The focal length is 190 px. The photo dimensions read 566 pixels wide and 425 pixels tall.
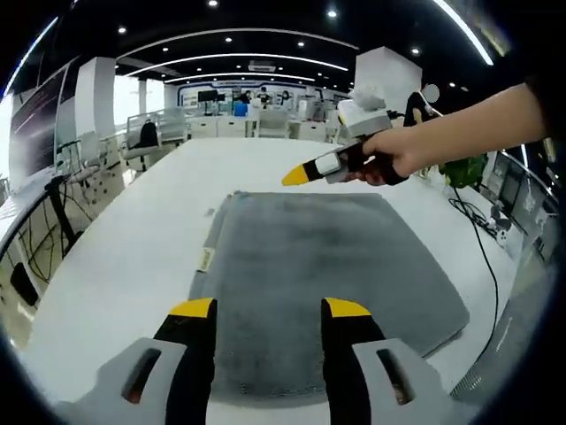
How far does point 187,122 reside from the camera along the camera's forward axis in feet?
7.499

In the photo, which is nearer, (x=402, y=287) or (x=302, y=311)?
(x=302, y=311)

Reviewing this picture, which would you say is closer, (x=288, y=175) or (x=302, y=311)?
(x=302, y=311)

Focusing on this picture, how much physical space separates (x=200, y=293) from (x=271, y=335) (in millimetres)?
90

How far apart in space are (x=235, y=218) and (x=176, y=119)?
107.11 inches

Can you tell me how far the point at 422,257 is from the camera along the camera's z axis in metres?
0.252

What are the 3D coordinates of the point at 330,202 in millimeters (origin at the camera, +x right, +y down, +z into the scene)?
(114, -28, 385)

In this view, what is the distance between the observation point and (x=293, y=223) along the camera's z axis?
1.016ft

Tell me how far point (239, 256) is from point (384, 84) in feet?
12.324

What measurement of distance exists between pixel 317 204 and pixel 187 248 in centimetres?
25.5

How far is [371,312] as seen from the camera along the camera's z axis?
0.172 meters

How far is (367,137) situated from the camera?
0.216 meters

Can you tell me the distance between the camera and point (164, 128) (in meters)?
2.162

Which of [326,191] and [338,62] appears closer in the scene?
[326,191]

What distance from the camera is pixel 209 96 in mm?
4615

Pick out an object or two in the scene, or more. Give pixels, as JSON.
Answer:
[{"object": "white table", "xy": [115, 266]}]

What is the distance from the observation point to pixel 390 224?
33.4 centimetres

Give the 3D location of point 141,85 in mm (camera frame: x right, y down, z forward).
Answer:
(-4116, -3976, 3545)
